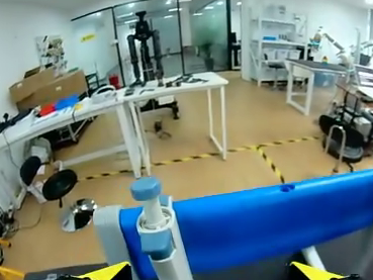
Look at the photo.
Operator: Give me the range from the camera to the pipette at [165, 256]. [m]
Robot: 0.113
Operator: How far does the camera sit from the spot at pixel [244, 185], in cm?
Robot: 165.5
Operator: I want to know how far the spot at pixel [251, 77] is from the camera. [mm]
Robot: 4576
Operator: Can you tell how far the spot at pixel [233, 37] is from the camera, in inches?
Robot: 207.3
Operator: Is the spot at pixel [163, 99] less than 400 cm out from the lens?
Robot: Yes
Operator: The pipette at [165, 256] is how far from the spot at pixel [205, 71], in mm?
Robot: 5895
